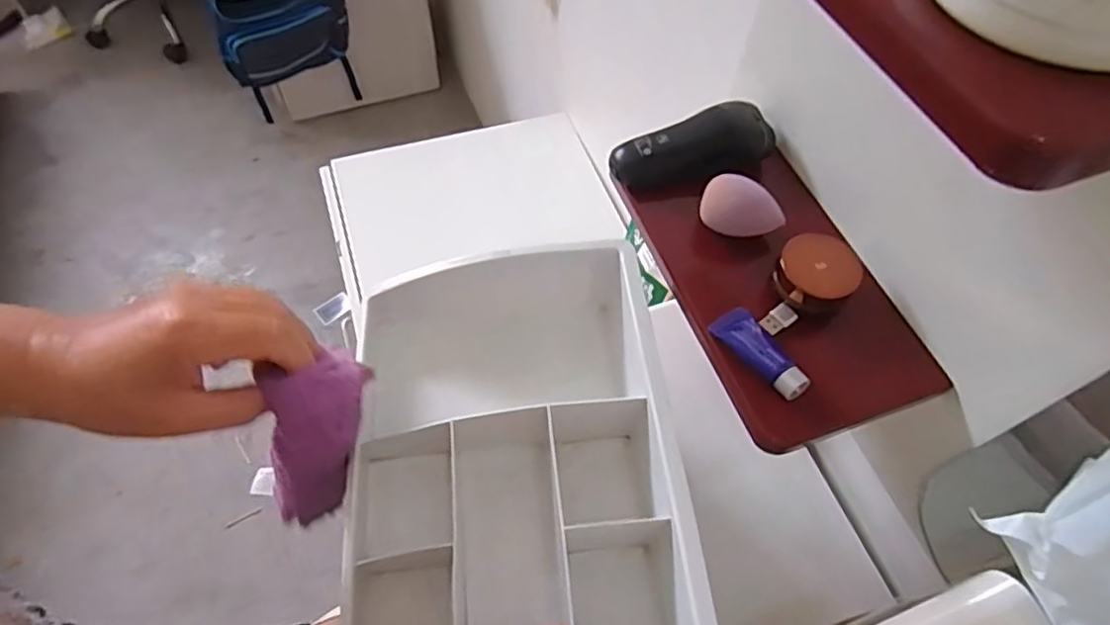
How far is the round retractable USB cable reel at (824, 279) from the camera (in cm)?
42.0
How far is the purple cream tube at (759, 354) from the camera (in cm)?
39.7
